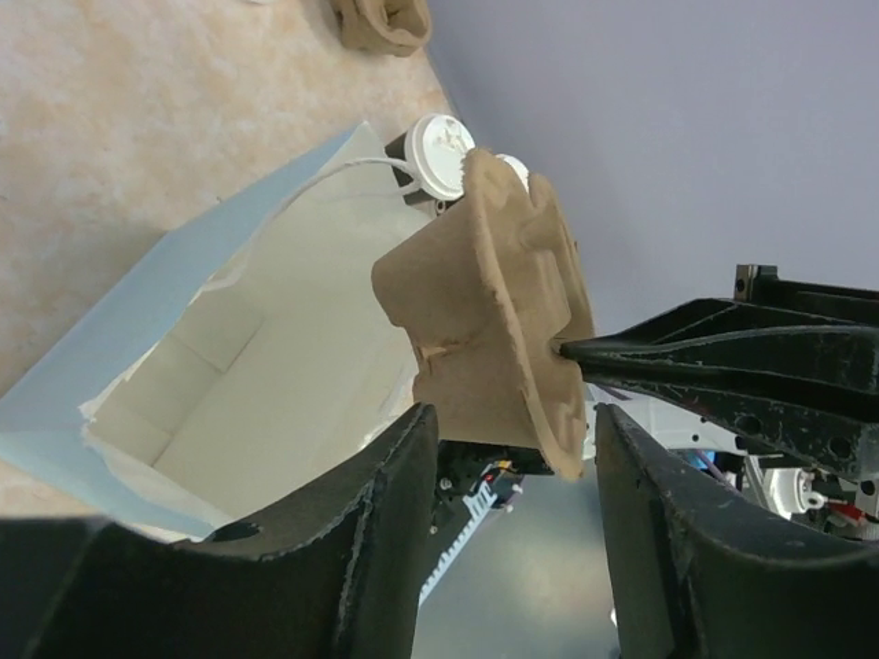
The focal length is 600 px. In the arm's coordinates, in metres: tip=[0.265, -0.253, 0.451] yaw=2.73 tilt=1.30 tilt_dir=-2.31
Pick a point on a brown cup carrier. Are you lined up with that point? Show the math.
Brown cup carrier: pixel (477, 282)
Going straight down, the gripper lands at: (57, 464)
Offset right in the picture ~ 0.007 m
Offset up in the picture ~ 0.040 m
Picture right, in the arm's axes = (cos(yaw), sin(yaw)) = (cos(2.73), sin(2.73)) = (-0.916, 0.400)
Picture up, in the arm's axes = (-sin(yaw), cos(yaw)) = (-0.400, -0.916)
Move = offset right * picture right + offset up * picture up = 0.007 * (-0.916, 0.400) + 0.040 * (-0.400, -0.916) = (-0.022, -0.034) m
New position = tip + move = (0.265, -0.253) + (-0.022, -0.034) = (0.243, -0.287) m
Length of the move = sqrt((-0.022)**2 + (-0.034)**2) = 0.040 m
Lined up (within 0.02 m)? 0.040 >= 0.02, so no
